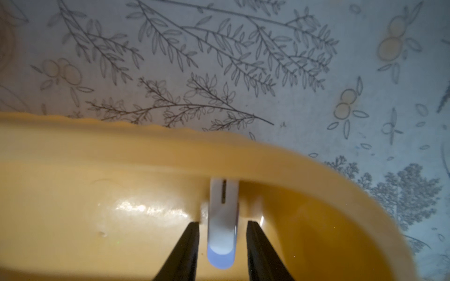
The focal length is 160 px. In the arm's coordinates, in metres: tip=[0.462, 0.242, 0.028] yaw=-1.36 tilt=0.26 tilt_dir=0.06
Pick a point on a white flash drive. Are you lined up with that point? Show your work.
White flash drive: at (223, 219)
Where the gripper would land: (223, 230)
Gap right in the picture ≈ -0.001 m
Gap up in the picture ≈ 0.013 m
Picture right, in the arm's axes = (cos(yaw), sin(yaw)) = (cos(-1.36), sin(-1.36)) = (0.209, -0.978)
Picture up, in the arm's axes = (-sin(yaw), cos(yaw)) = (0.978, 0.209)
Move = gap right × picture right + gap up × picture up = -0.001 × (0.209, -0.978) + 0.013 × (0.978, 0.209) = (0.013, 0.004) m
Goal = tip + move = (0.462, 0.242) + (0.013, 0.004) = (0.475, 0.246) m
Length of the move = √(0.013² + 0.004²) = 0.014 m
Lined up (within 0.02 m)? 0.014 < 0.02, so yes
